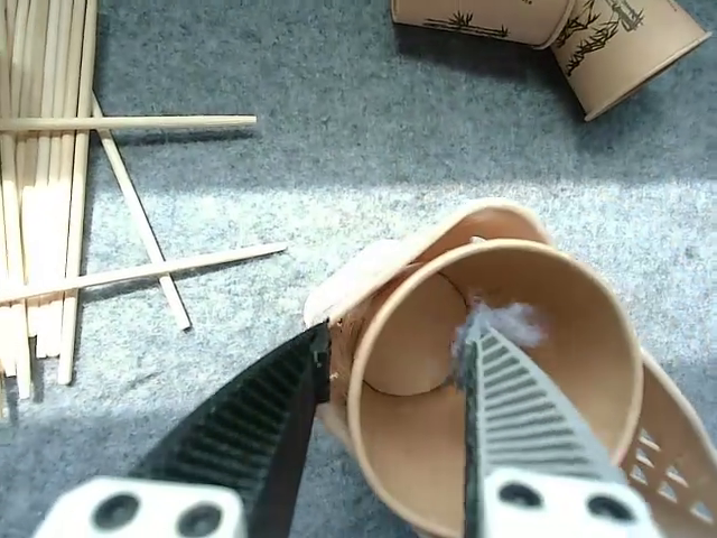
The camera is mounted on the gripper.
Could you estimate how far the point at (180, 177) is from the camera in centimeters? Answer in JSON.
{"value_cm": 26.8}

So how far away from us is the point at (699, 20) in this picture in centimeters? Answer in JSON.
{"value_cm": 33.9}

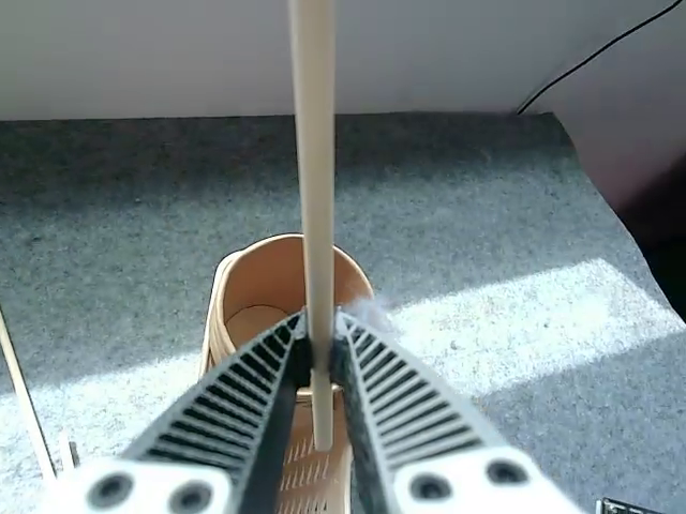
Could you estimate how far the point at (157, 395) is from the camera in centimeters? Answer in JSON.
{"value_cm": 42.8}

So how far away from us is the point at (110, 483) in this picture in centimeters? Answer in JSON.
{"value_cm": 7.4}

